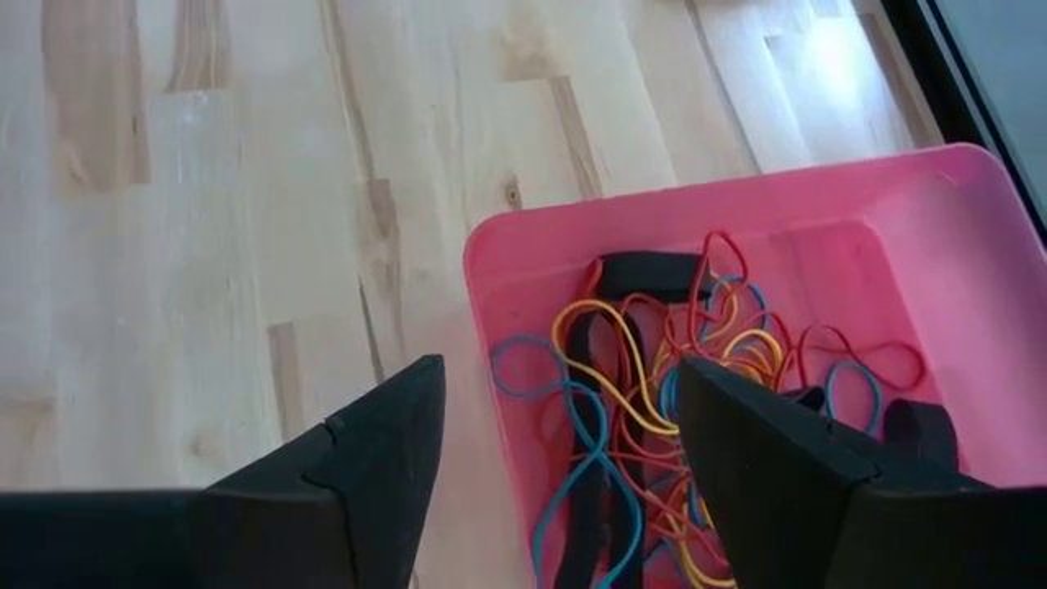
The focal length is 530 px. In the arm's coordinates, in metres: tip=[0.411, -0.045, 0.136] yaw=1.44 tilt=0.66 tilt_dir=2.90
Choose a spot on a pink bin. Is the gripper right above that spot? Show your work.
Pink bin: pixel (916, 229)
Where the gripper would land: (515, 424)
Offset right in the picture ≈ 0.223 m
Offset up in the picture ≈ 0.107 m
Picture right, in the arm's axes = (cos(yaw), sin(yaw)) = (cos(1.44), sin(1.44)) = (0.130, 0.991)
Picture up, in the arm's axes = (-sin(yaw), cos(yaw)) = (-0.991, 0.130)
Move = offset right × picture right + offset up × picture up = 0.223 × (0.130, 0.991) + 0.107 × (-0.991, 0.130) = (-0.077, 0.235) m
Goal = tip + move = (0.411, -0.045) + (-0.077, 0.235) = (0.334, 0.190) m
Length of the move = √((-0.077)² + 0.235²) = 0.247 m
Lined up (within 0.02 m)? 0.247 ≥ 0.02, so no
